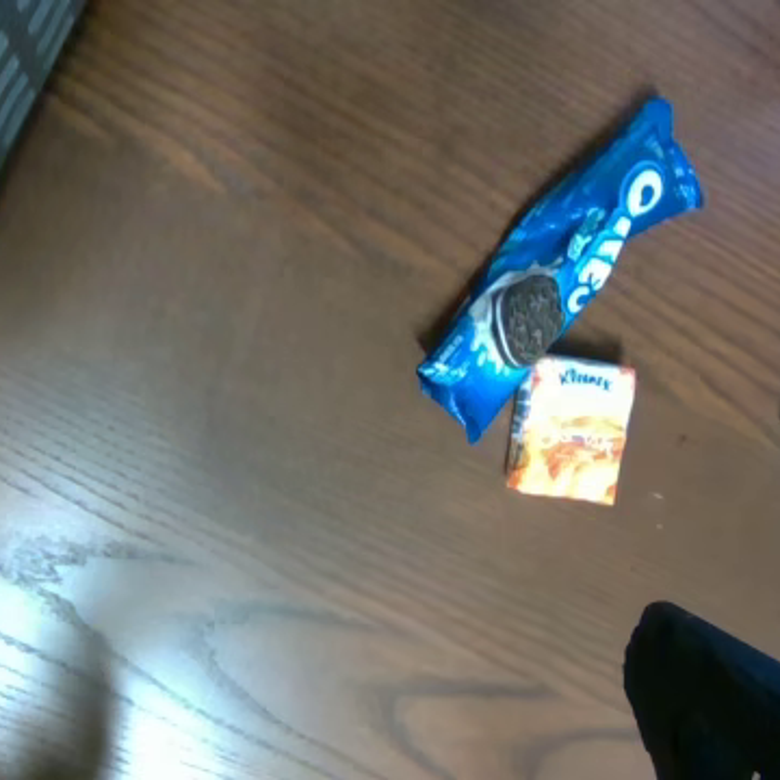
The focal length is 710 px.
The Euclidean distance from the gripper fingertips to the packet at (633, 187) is 32.4 cm.
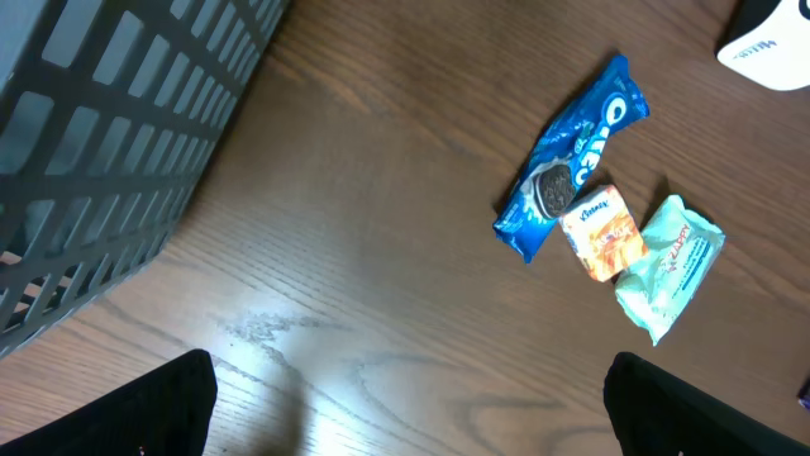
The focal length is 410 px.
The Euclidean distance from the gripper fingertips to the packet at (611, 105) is 33.0 cm.
